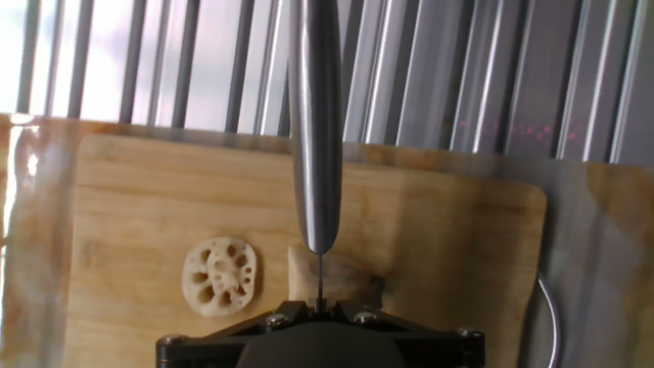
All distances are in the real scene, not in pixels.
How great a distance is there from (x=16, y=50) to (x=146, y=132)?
0.119 metres

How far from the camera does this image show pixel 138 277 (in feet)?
1.111

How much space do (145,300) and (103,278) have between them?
0.035 m

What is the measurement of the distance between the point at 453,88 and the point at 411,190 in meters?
0.084

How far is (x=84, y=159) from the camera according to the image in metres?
0.337

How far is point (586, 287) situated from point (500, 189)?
10.1 cm

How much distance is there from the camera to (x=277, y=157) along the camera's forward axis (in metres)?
0.332

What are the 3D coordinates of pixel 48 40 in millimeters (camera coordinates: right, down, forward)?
(-214, -106, 352)

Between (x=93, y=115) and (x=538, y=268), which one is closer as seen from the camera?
(x=538, y=268)

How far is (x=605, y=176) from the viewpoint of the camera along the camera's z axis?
1.110 ft

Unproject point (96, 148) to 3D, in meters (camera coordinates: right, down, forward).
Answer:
(-0.169, -0.022, 0.336)

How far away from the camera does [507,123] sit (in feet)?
1.122

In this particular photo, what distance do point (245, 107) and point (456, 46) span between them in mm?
163

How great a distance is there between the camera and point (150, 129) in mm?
351

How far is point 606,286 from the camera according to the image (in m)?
0.341

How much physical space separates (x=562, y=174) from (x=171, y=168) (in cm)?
28.5

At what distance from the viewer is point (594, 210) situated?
34.0cm

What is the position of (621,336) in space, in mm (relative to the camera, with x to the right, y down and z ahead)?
(216, 116, 342)

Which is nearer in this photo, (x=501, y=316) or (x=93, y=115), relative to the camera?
(x=501, y=316)

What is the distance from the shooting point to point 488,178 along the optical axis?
342mm
